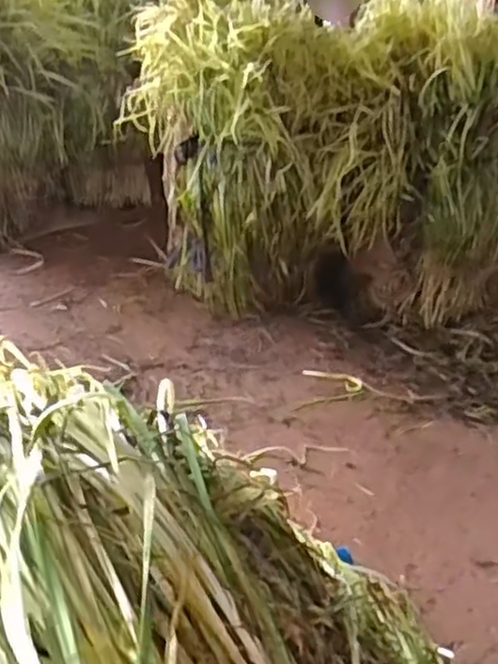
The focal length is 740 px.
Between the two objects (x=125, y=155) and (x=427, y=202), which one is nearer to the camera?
(x=427, y=202)

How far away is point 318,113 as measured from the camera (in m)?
1.596

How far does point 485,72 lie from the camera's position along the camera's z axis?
1542mm

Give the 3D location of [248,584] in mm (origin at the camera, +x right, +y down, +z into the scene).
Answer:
(0, 167, 479)

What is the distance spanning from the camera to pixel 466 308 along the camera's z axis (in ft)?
5.648

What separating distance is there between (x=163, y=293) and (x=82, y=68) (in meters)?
0.730

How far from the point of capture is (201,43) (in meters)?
1.536

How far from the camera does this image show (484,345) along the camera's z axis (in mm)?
1651

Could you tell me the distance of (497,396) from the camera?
1.484 meters

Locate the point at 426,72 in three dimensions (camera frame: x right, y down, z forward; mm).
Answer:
(363, -530, 1570)

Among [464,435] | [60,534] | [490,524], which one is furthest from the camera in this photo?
[464,435]

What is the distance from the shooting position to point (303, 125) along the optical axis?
1593 mm

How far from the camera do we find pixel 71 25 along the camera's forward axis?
200.2cm

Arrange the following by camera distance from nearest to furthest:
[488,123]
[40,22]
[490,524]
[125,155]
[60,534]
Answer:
[60,534]
[490,524]
[488,123]
[40,22]
[125,155]

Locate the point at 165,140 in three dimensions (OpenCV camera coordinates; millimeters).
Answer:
(-188, -430, 1700)

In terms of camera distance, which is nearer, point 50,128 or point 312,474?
point 312,474

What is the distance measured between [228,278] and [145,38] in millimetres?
539

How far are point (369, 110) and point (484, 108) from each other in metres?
0.233

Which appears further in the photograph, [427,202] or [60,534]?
[427,202]

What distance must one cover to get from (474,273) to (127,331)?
0.786 meters

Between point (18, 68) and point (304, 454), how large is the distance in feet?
4.164

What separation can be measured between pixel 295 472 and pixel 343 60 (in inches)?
34.67

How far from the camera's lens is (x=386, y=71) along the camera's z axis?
1.577m
